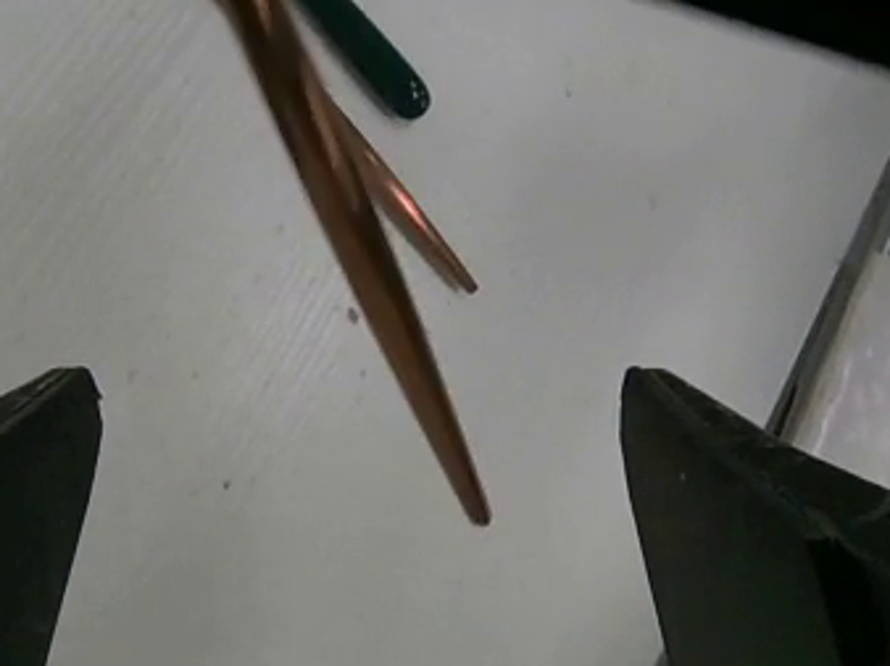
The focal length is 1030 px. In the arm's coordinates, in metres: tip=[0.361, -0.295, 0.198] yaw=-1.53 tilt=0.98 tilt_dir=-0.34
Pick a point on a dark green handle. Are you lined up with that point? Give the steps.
Dark green handle: pixel (359, 40)
Where the gripper would land if lowered straight down: (83, 328)
Offset right in the picture: about 0.088 m
Offset up in the picture: about 0.093 m
Picture right, in the arm's axes = (cos(yaw), sin(yaw)) = (cos(-1.53), sin(-1.53)) = (0.041, -0.999)
Picture up, in the arm's axes = (-sin(yaw), cos(yaw)) = (0.999, 0.041)
Move = offset right * picture right + offset up * picture up = 0.088 * (0.041, -0.999) + 0.093 * (0.999, 0.041) = (0.097, -0.084) m
Goal = tip + move = (0.361, -0.295) + (0.097, -0.084) = (0.458, -0.379) m
Length of the move = sqrt(0.097^2 + (-0.084)^2) = 0.128 m
Lined up (within 0.02 m)? 0.128 >= 0.02, so no
